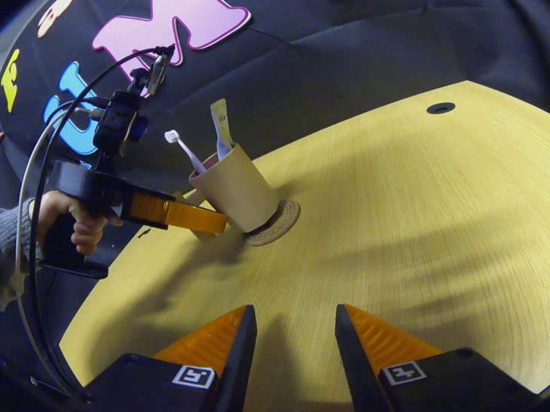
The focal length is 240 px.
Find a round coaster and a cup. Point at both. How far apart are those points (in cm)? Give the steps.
Round coaster: pixel (284, 217), depth ≈ 32.6 cm
Cup: pixel (230, 185), depth ≈ 28.3 cm
Gap across the image ≈ 7.8 cm
Depth gap = 32.6 - 28.3 = 4.3 cm
Distance = √(gap across the image² + depth gap²) = √(7.8² + 4.3²) = 8.9 cm
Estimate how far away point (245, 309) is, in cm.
14.5
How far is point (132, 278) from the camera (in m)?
0.463
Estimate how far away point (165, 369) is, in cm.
6.6
